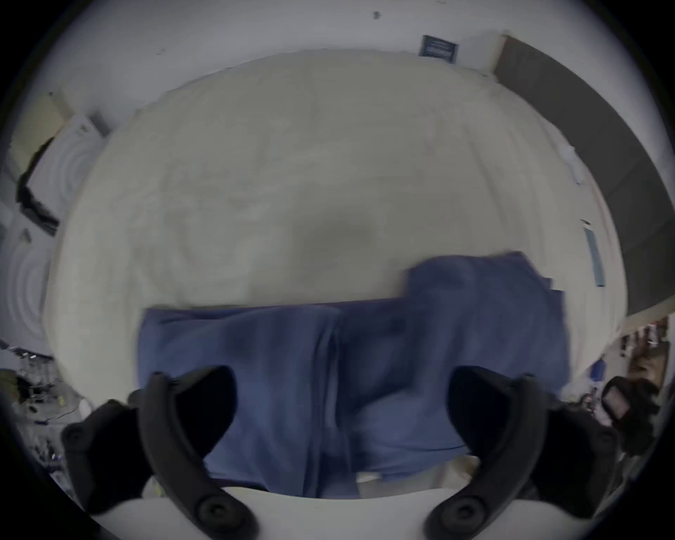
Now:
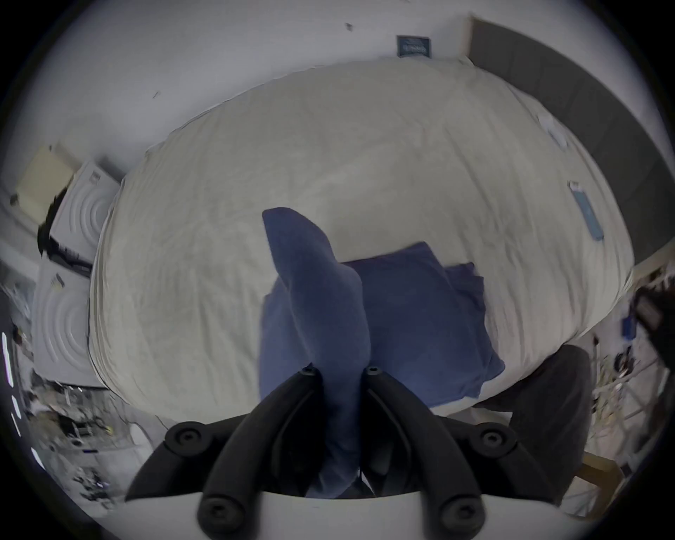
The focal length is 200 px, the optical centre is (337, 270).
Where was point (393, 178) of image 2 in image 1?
[393, 168]
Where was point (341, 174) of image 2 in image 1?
[326, 151]
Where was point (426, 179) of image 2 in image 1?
[435, 179]
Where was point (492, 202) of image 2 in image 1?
[510, 224]
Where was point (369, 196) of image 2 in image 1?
[356, 185]
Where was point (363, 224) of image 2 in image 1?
[341, 220]
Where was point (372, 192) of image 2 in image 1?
[362, 180]
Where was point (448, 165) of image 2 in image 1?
[463, 168]
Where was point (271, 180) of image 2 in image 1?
[238, 149]
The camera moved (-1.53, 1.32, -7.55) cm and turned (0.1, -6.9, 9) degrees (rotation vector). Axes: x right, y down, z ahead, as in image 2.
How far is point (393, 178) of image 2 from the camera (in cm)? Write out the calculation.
Same point in image 1: (393, 168)
Lens distortion: too large to triangulate
Depth by eye ≈ 25.8 cm
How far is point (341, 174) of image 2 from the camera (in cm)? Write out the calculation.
Same point in image 1: (326, 151)
Lens distortion: too large to triangulate
Depth by eye ≈ 27.3 cm
